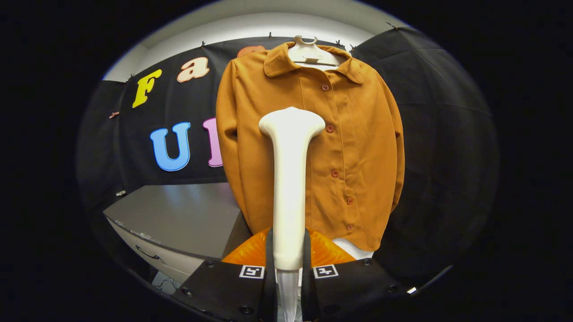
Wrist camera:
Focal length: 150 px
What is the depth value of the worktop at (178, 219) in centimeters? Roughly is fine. Roughly 21 cm.
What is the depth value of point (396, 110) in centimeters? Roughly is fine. Roughly 29 cm.
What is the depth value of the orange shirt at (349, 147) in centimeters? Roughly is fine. Roughly 29 cm.
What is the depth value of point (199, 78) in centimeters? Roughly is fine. Roughly 62 cm.
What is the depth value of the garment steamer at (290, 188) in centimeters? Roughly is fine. Roughly 14 cm.
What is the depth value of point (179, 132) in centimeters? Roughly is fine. Roughly 67 cm.
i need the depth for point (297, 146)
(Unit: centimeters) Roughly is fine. Looks like 16 cm.
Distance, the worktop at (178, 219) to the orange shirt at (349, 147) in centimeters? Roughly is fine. My estimate is 39 cm.
